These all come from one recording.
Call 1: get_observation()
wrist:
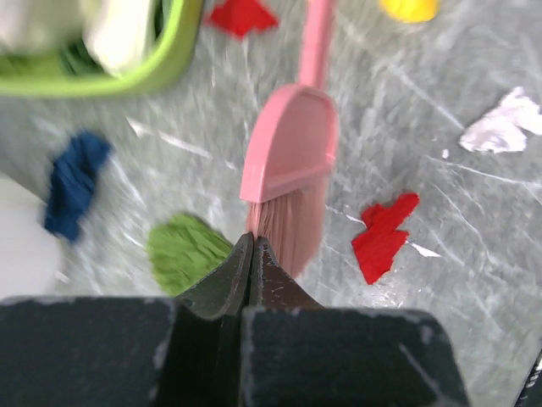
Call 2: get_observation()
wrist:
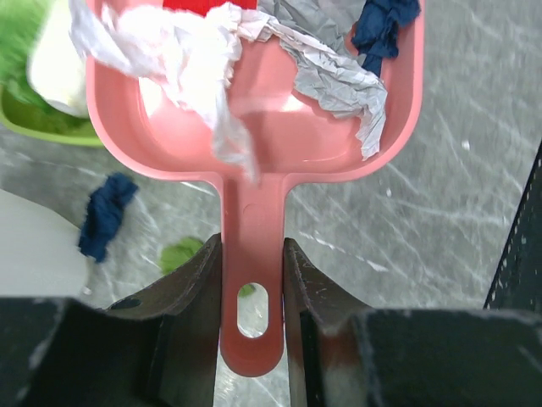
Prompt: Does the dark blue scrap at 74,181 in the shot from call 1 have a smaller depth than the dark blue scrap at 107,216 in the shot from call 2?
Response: Yes.

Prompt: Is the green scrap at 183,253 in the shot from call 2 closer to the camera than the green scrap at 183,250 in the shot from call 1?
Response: No.

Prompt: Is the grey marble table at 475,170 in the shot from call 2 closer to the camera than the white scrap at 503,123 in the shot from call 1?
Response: No.

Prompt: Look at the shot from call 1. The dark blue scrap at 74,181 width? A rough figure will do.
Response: Around 48 millimetres.

